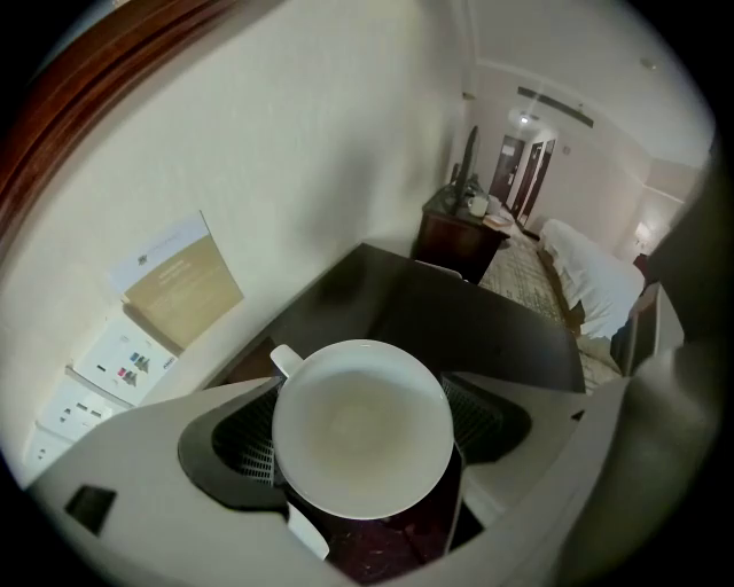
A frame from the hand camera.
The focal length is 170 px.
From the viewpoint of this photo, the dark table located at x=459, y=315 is 10.4 inches away.
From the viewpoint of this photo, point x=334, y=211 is 11.5 inches away.
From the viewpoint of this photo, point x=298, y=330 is 9.3 inches away.
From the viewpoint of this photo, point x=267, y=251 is 8.2 inches away.
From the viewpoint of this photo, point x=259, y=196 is 6.6 inches away.
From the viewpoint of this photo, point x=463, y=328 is 9.7 inches away.
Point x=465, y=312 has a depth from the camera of 10.6 inches.
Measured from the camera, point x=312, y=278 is 12.4 inches away.
